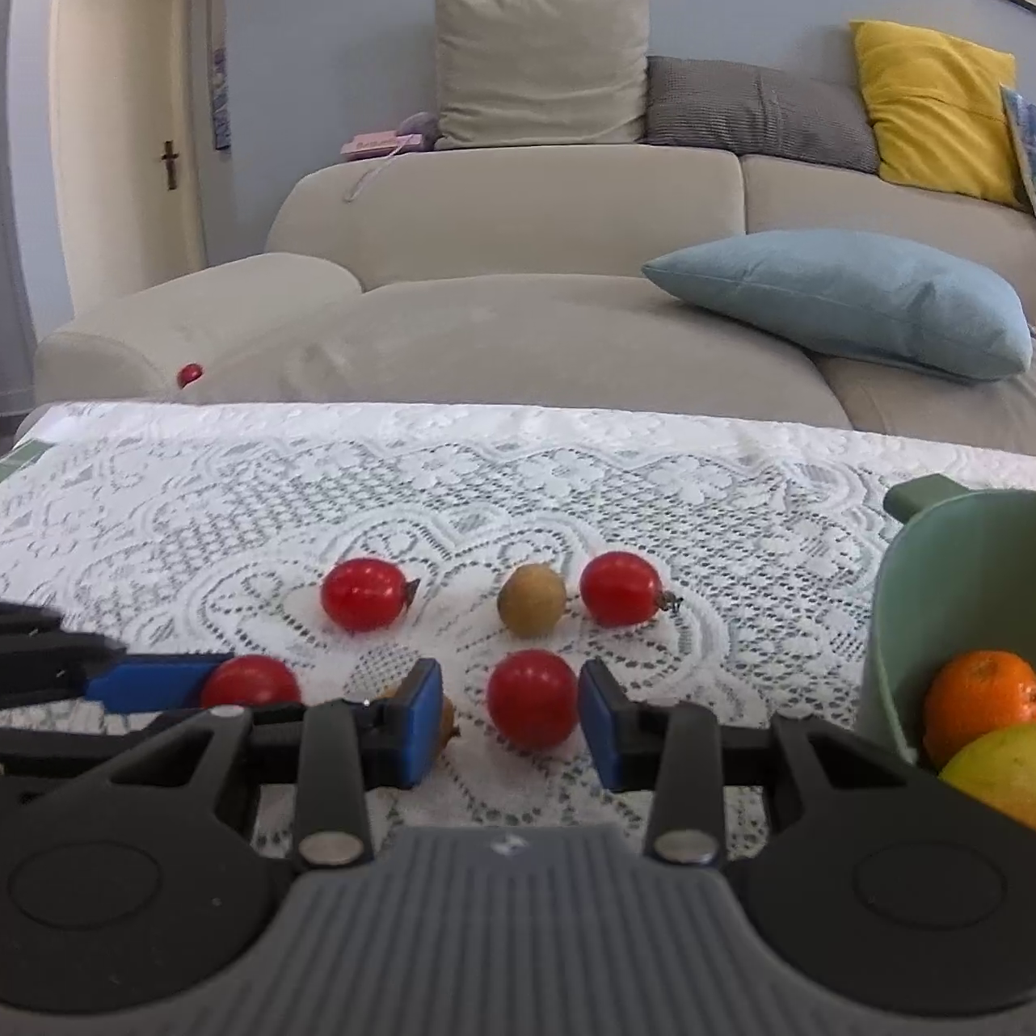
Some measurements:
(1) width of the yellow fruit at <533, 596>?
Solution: 2.4cm.
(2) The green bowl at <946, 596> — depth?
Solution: 14.9cm.
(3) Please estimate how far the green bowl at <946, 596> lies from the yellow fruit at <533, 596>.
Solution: 14.3cm.
